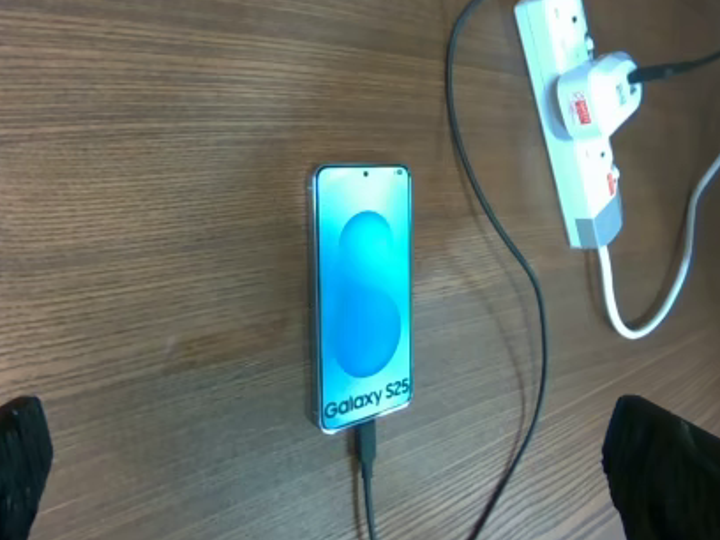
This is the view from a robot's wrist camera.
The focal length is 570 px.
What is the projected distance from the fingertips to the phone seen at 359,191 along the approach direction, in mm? Roughly 222 millimeters.
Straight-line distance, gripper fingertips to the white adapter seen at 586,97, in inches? That's about 14.2 inches.
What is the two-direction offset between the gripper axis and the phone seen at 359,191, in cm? It's 1.6 centimeters right and 5.0 centimeters down.
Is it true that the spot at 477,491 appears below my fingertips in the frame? Yes.
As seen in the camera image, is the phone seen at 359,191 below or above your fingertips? In the camera image, the phone seen at 359,191 is above the fingertips.
